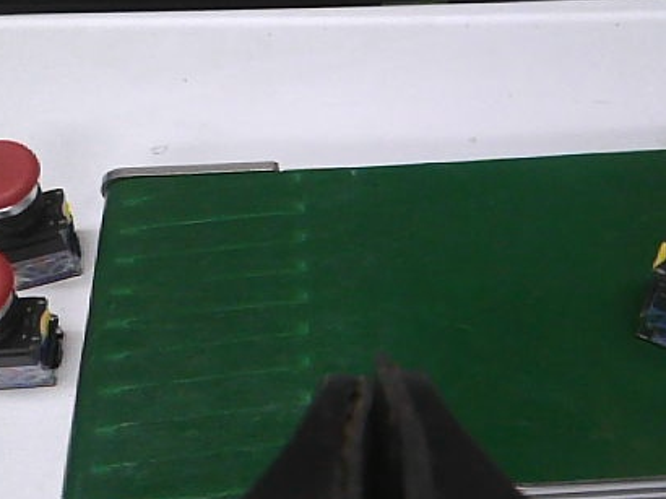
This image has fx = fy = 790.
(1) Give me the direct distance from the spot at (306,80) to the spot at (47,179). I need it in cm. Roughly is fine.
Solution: 16 centimeters
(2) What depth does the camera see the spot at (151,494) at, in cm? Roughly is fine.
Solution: 28 centimeters
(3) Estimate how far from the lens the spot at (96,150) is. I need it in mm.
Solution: 459 millimeters
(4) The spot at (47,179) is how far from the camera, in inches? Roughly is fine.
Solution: 18 inches
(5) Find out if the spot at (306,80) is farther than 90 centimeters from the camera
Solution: no
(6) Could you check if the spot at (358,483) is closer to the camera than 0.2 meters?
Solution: yes
